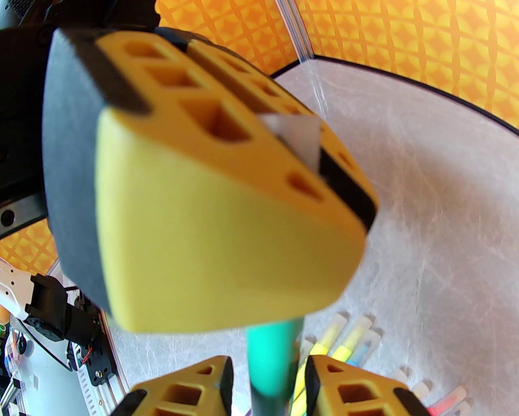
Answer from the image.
If the pink pen located at (458, 395) tows the teal-green pen located at (273, 344) behind it, which way is the pair heading in the image, left or right?
Answer: right
If a laser pointer's dot moved from the yellow pen located at (339, 321) to the pink pen located at (458, 395) on a screen displaying this picture, would it travel left or right?
Answer: right
If the only one of the yellow pen located at (339, 321) and the teal-green pen located at (273, 344) left unmoved is the one nearest the lens, is the yellow pen located at (339, 321) left unmoved?
Answer: no
After exchanging the positions of the yellow pen located at (339, 321) and the teal-green pen located at (273, 344), would the camera see the teal-green pen located at (273, 344) as the nearer of the two?
Answer: no
